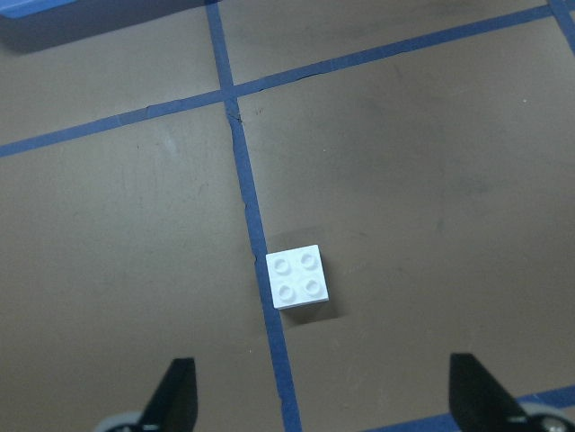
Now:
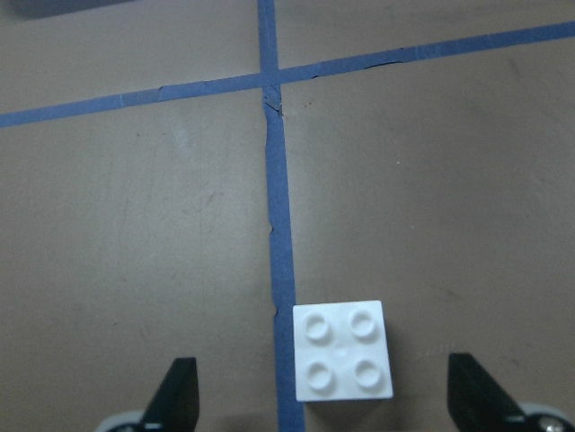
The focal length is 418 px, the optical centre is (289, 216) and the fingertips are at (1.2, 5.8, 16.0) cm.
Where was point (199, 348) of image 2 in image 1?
[210, 288]
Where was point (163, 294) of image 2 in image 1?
[179, 258]
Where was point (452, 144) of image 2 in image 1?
[358, 133]
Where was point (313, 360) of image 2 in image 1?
[281, 284]
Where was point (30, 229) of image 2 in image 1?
[73, 225]
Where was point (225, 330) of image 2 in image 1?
[224, 275]
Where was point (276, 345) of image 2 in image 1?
[258, 279]
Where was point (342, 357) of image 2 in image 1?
[298, 280]
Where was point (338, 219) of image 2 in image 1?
[288, 194]
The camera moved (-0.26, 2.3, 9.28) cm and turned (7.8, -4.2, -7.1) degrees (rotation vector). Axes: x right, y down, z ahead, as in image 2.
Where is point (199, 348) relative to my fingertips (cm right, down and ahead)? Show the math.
Match in image 1: (210, 288)
Lens distortion: small
Without the rotation = (210, 288) rotated by (-7.8, 4.2, 7.1) degrees = (227, 338)
Parallax in x = 227 − 199 = 28 px
Pixels from centre = 227 − 289 = -62 px
Depth = (focal length × move right − pixels from centre × move ahead) ÷ parallax = (418 × (-0.26) − (-62) × 9.28) ÷ 28 = (-108.68 − (-575.36)) ÷ 28 = 466.68 ÷ 28 = 16.7 cm
Right of the camera = (x − centre x) × depth ÷ focal length = (199 − 289) × 16.7 ÷ 418 = -3.6 cm
Down from the camera = (y − centre y) × depth ÷ focal length = (348 − 216) × 16.7 ÷ 418 = 5.3 cm
Offset = (right, down, depth) − fingertips = (-3.6, 5.3, 16.7) − (1.2, 5.8, 16.0) = (-4.8, -0.5, 0.7) cm
Between the fingers? maybe
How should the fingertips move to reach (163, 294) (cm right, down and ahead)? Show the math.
Match in image 1: (179, 258)
Lens distortion: small
Without the rotation = (179, 258) rotated by (-7.8, 4.2, 7.1) degrees = (201, 303)
Parallax in x = 201 − 163 = 38 px
Pixels from centre = 201 − 289 = -88 px
Depth = (focal length × move right − pixels from centre × move ahead) ÷ parallax = (418 × (-0.26) − (-88) × 9.28) ÷ 38 = (-108.68 − (-816.64)) ÷ 38 = 707.96 ÷ 38 = 18.6 cm
Right of the camera = (x − centre x) × depth ÷ focal length = (163 − 289) × 18.6 ÷ 418 = -5.6 cm
Down from the camera = (y − centre y) × depth ÷ focal length = (294 − 216) × 18.6 ÷ 418 = 3.5 cm
Offset = (right, down, depth) − fingertips = (-5.6, 3.5, 18.6) − (1.2, 5.8, 16.0) = (-6.8, -2.3, 2.6) cm
Between the fingers? no
